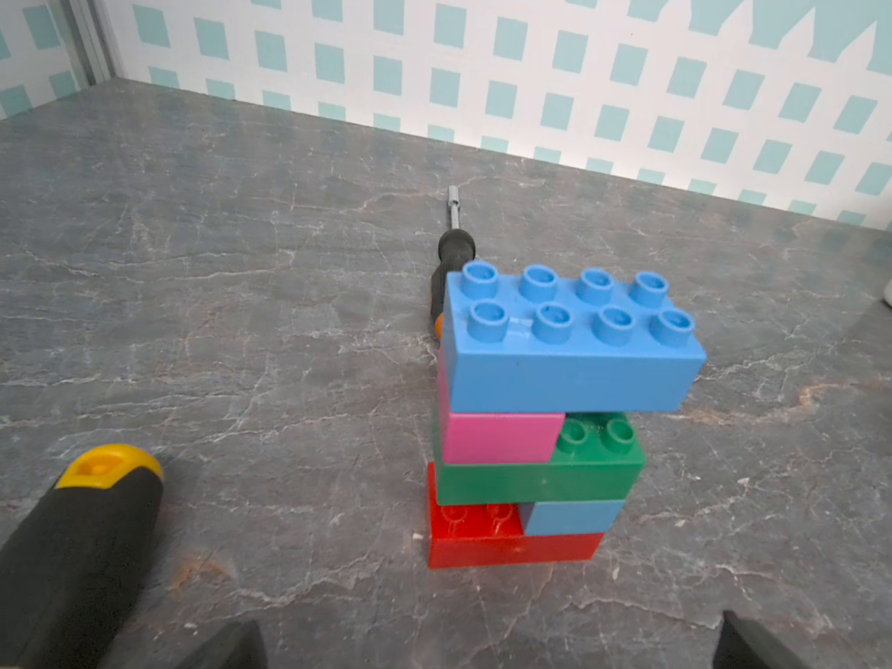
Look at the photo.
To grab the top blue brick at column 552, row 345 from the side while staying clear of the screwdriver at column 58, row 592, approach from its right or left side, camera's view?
right
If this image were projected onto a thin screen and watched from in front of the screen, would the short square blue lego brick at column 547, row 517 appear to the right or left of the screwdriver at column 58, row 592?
right
